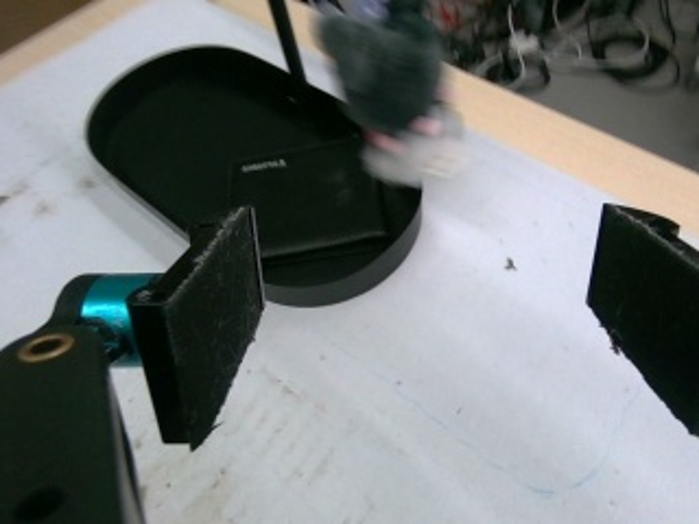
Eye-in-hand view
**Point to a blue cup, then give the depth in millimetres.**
This photo doesn't show any blue cup.

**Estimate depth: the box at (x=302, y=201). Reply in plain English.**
Roughly 335 millimetres from the viewpoint.

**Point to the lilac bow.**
I'd need a view that shows the lilac bow, and this one doesn't.

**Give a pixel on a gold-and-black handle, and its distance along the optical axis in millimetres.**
No gold-and-black handle in view, so I can't say.

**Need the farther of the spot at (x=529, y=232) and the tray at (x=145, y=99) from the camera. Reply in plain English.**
The tray at (x=145, y=99), I'd say.

